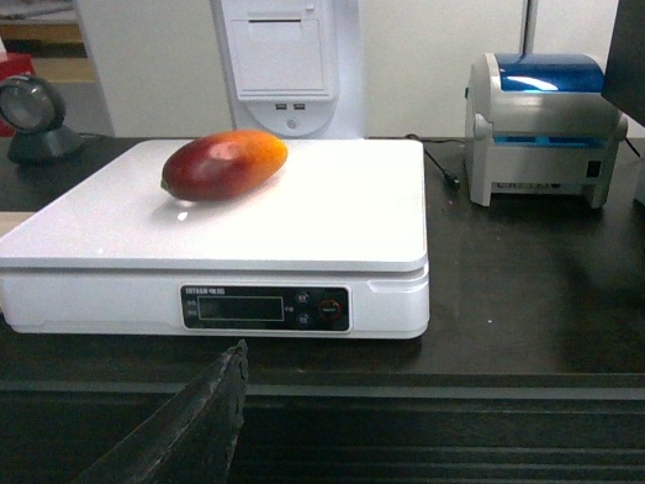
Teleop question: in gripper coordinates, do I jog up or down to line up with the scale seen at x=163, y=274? Down
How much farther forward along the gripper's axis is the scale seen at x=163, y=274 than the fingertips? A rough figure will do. 24cm
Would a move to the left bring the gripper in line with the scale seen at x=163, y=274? Yes
